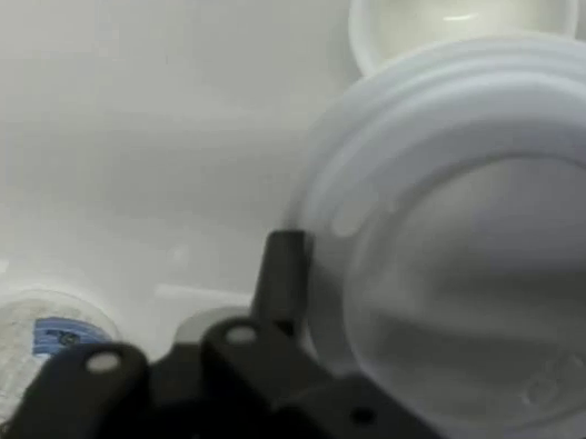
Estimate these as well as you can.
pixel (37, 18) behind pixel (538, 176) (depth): 0.14m
